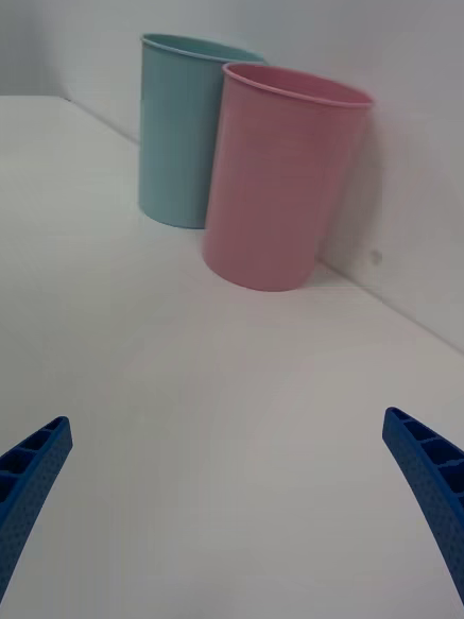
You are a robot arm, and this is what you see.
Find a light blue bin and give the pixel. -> (176, 135)
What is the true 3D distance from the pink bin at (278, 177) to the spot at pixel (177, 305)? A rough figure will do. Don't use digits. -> seventeen centimetres
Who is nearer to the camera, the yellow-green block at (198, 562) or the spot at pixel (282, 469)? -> not visible
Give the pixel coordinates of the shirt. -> not found
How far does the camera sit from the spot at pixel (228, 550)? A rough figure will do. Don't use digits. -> twenty-seven centimetres
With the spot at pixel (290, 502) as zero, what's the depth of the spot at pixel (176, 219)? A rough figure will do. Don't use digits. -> twenty-eight centimetres
